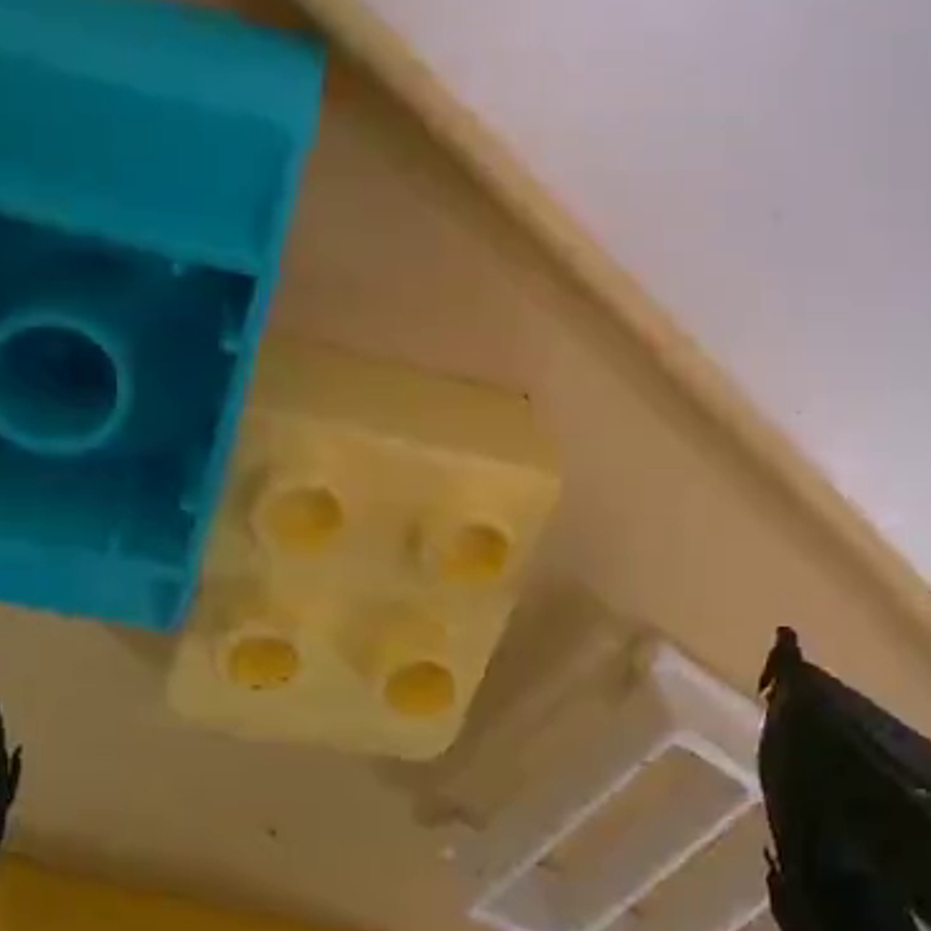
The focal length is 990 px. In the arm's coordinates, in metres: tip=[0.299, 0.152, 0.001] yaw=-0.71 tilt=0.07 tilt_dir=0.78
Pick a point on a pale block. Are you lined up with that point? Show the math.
Pale block: pixel (374, 554)
Going straight down, the gripper lands at: (386, 679)
Offset right in the image ≈ -0.001 m
Offset up in the image ≈ 0.015 m
Image right, in the arm's axes = (cos(yaw), sin(yaw)) = (cos(-0.71), sin(-0.71)) = (0.758, -0.652)
Image up, in the arm's axes = (-sin(yaw), cos(yaw)) = (0.652, 0.758)
Move = offset right · image right + offset up · image up = -0.001 · (0.758, -0.652) + 0.015 · (0.652, 0.758) = (0.009, 0.012) m
New position = tip + move = (0.299, 0.152) + (0.009, 0.012) = (0.308, 0.164) m
Length of the move = √(0.009² + 0.012²) = 0.015 m
Lined up (within 0.02 m)? 0.015 < 0.02, so yes
